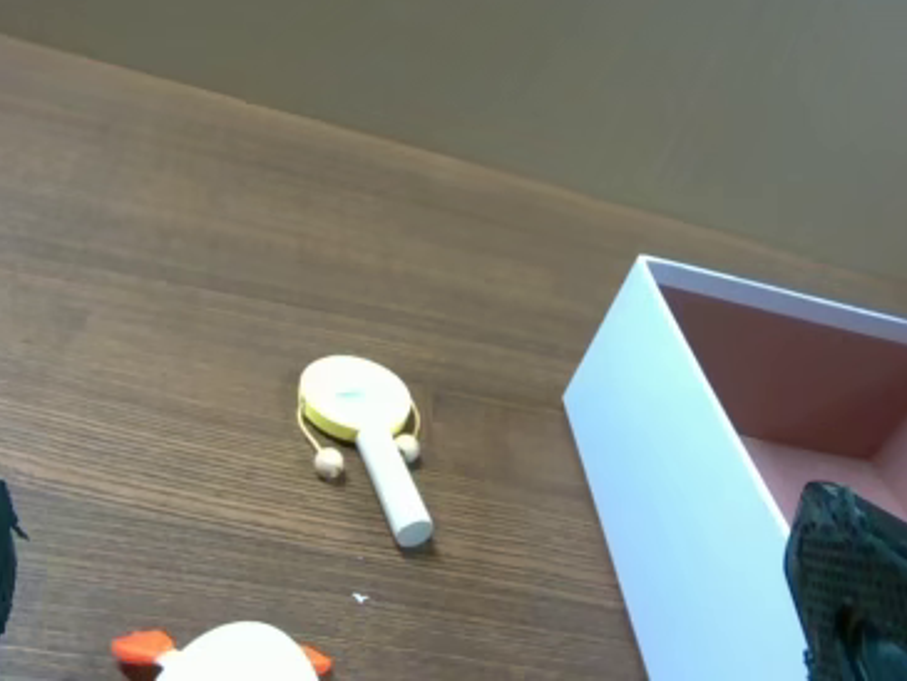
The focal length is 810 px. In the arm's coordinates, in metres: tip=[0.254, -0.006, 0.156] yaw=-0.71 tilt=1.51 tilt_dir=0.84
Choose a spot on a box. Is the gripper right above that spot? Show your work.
Box: at (749, 391)
Spot straight below the gripper: below the image
Error right in the image ≈ 0.222 m
Error up in the image ≈ 0.246 m
Image right, in the arm's axes = (cos(yaw), sin(yaw)) = (cos(-0.71), sin(-0.71)) = (0.758, -0.652)
Image up, in the arm's axes = (-sin(yaw), cos(yaw)) = (0.652, 0.758)
Move = error right × image right + error up × image up = 0.222 × (0.758, -0.652) + 0.246 × (0.652, 0.758) = (0.329, 0.042) m
New position = tip + move = (0.254, -0.006) + (0.329, 0.042) = (0.583, 0.036) m
Length of the move = √(0.329² + 0.042²) = 0.332 m
Lined up (within 0.02 m)? 0.332 ≥ 0.02, so no
